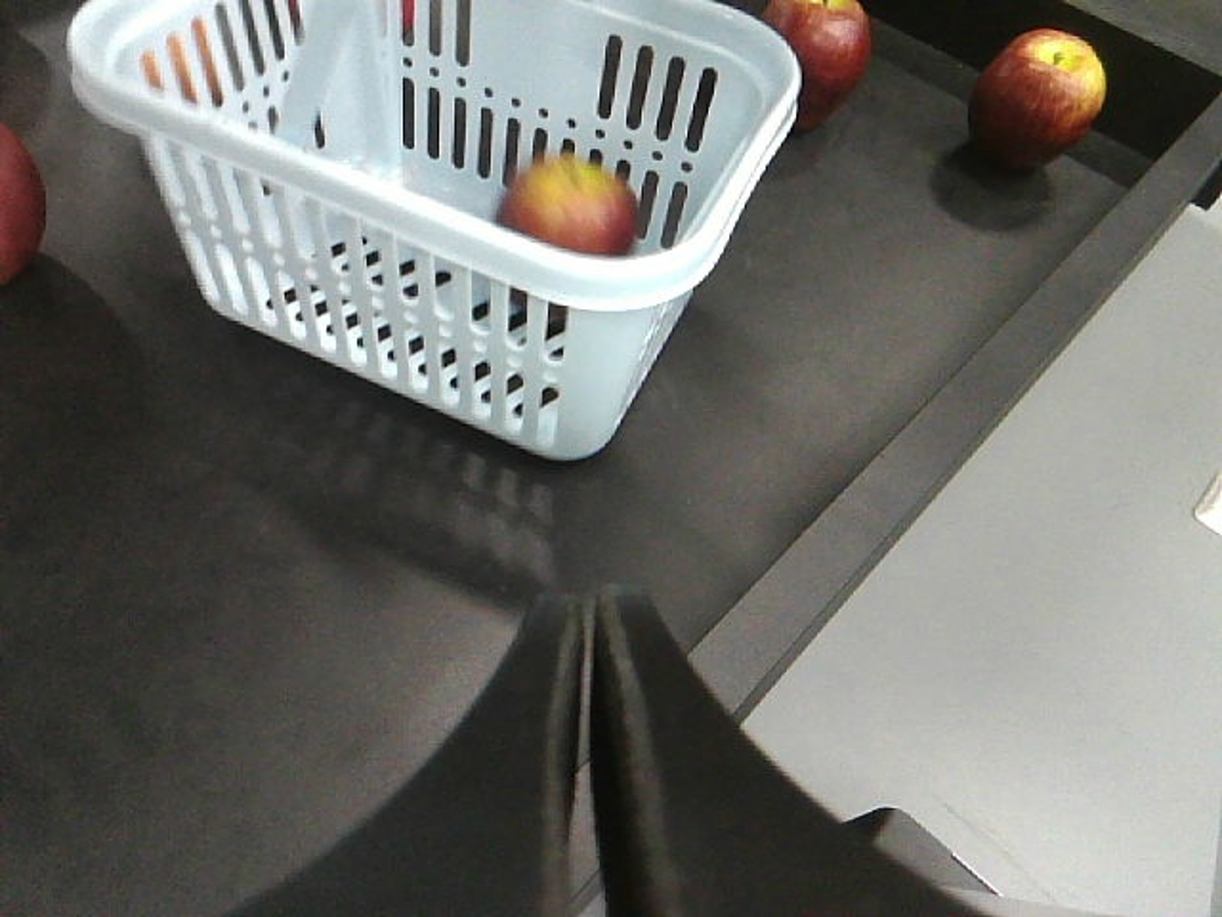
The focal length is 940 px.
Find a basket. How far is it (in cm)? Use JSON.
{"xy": [337, 144], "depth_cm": 54.7}
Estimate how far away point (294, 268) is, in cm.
41.7
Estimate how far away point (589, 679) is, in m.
0.11
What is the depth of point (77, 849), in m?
0.34
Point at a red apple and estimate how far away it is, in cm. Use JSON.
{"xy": [1037, 100], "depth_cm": 57.7}
